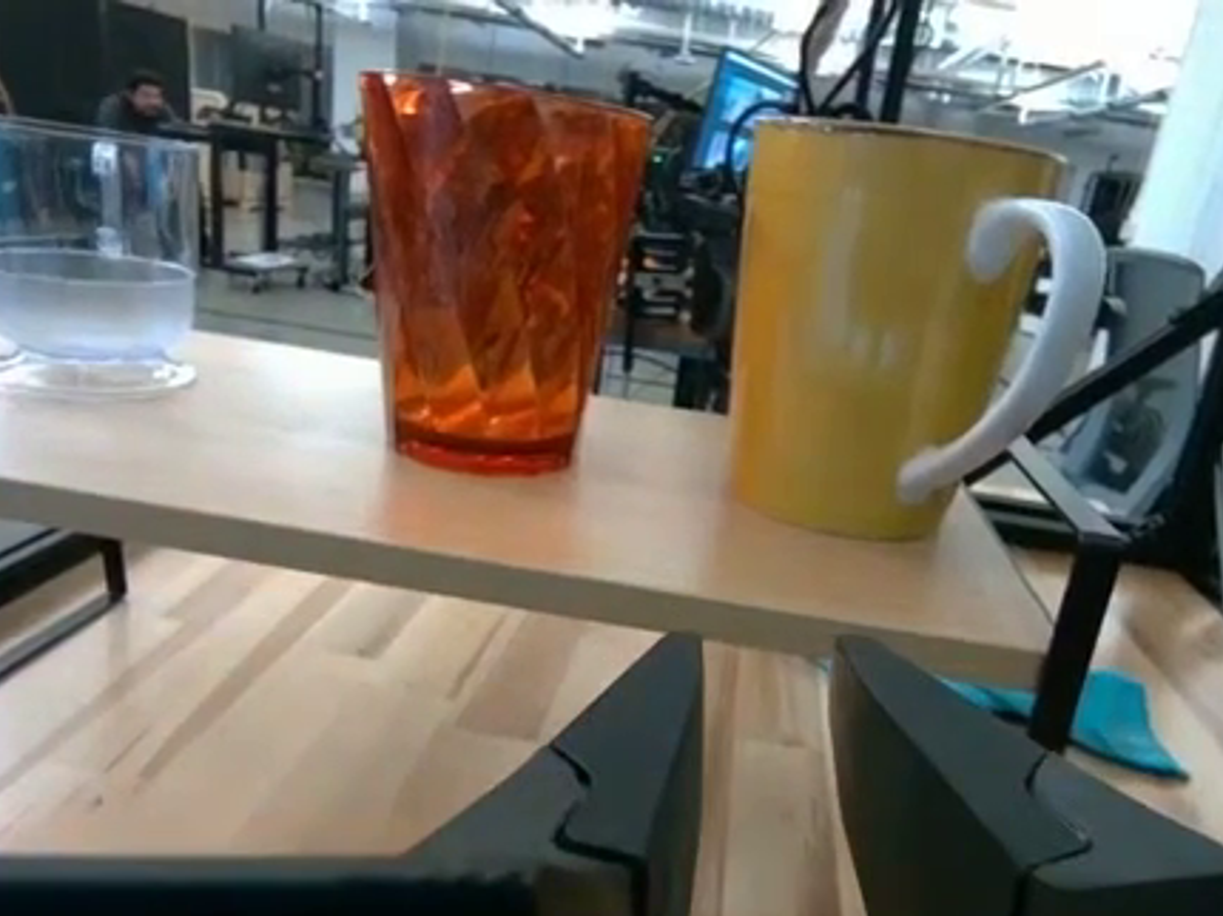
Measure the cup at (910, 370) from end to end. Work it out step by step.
True size ≈ 11.9 cm
Edge pixels: (894, 537), (935, 132)
Apparent size = √((935 - 894)² + (537 - 132)²) = 407 px
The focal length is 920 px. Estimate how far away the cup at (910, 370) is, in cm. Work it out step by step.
Depth = focal length × true size / apparent size = 920 × 11.9 / 407 = 26.9 cm
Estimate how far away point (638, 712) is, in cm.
8.2
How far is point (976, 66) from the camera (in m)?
4.59
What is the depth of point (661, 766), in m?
0.07
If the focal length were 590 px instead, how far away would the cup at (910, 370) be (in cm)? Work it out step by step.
Depth = focal length × true size / apparent size = 590 × 11.9 / 407 = 17.3 cm
